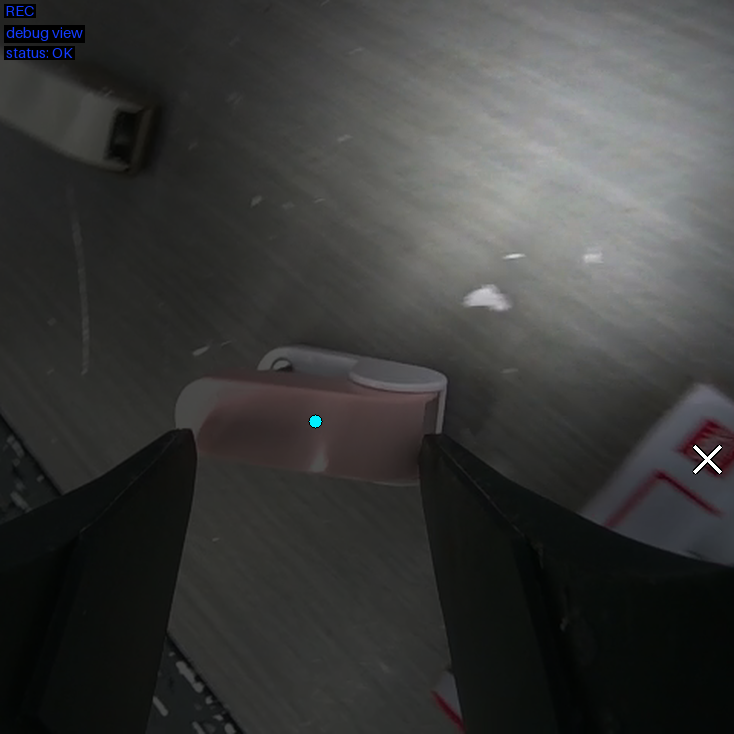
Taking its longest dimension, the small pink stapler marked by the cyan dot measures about 67 mm.
